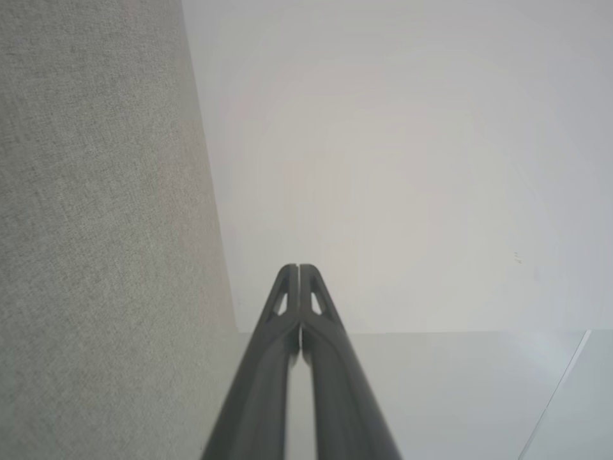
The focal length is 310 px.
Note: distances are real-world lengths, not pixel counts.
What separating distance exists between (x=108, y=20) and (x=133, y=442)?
31.4 centimetres

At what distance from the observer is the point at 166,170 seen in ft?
0.962

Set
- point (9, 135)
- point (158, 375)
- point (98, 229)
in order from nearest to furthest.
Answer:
point (9, 135) → point (98, 229) → point (158, 375)

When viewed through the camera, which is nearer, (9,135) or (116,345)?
(9,135)

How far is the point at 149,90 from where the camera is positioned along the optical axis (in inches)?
10.48

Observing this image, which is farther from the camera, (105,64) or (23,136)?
(105,64)

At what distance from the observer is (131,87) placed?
237 millimetres

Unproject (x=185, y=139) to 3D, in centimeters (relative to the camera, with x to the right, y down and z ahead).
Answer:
(-13.8, -10.3, 35.0)

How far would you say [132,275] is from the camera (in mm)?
234

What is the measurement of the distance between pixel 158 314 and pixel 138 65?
210 mm

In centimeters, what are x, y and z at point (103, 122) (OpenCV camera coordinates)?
(-13.6, -7.2, 20.3)

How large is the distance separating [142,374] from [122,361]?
1.25 inches

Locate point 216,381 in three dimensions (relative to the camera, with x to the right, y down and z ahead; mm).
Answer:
(-126, 212, 437)

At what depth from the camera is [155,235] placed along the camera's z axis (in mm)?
267

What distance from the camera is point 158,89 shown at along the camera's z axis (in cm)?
28.5

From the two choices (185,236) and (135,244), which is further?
(185,236)

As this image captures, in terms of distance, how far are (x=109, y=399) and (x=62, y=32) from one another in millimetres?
234

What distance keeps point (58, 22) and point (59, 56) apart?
2.0 cm

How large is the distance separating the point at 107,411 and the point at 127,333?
52mm

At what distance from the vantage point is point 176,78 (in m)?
0.337

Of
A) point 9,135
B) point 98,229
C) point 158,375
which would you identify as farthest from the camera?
point 158,375

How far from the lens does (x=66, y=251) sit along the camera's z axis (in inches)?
6.85

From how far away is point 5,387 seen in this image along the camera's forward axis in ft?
0.467
